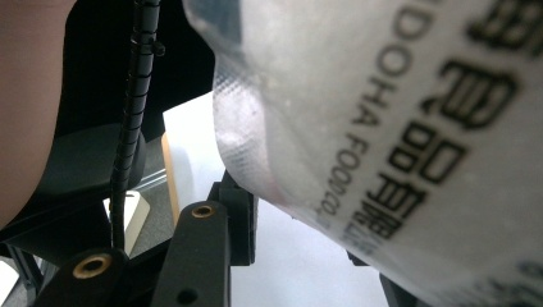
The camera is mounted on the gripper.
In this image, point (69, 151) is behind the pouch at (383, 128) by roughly 0.19m.
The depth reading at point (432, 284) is 0.06m.
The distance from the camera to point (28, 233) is 0.21m.
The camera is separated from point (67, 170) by 0.22m.
